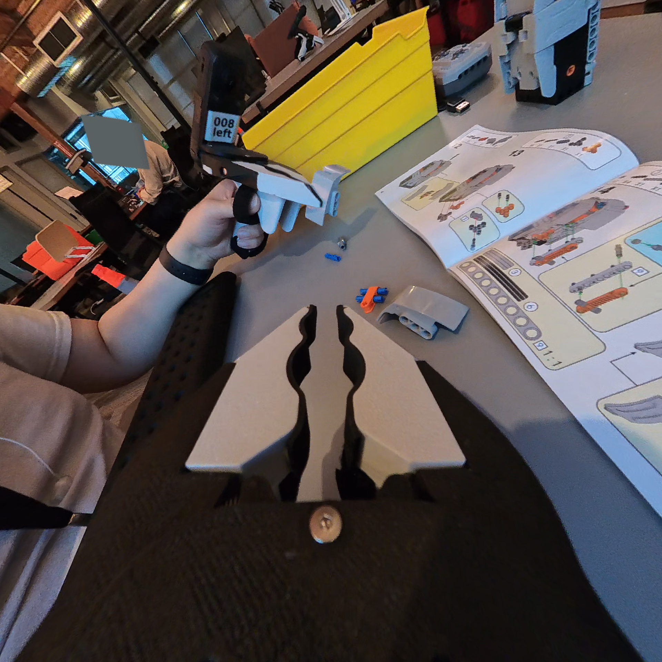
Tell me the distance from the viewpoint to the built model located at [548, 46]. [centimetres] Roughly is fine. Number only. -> 22
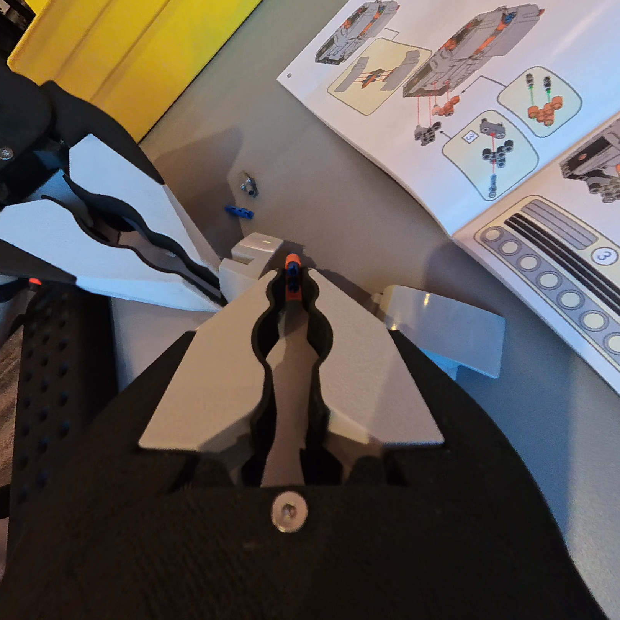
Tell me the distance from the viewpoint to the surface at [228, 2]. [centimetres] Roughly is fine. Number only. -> 24
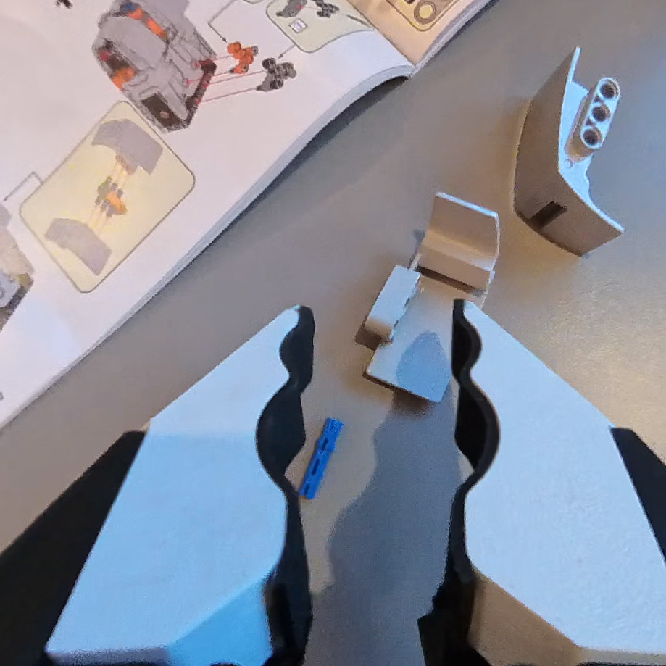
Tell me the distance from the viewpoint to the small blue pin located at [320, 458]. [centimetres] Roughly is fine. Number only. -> 17
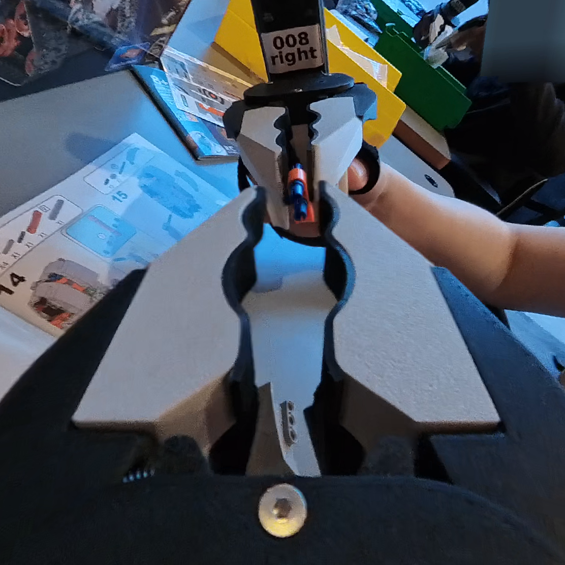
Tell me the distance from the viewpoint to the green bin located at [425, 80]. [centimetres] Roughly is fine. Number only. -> 92
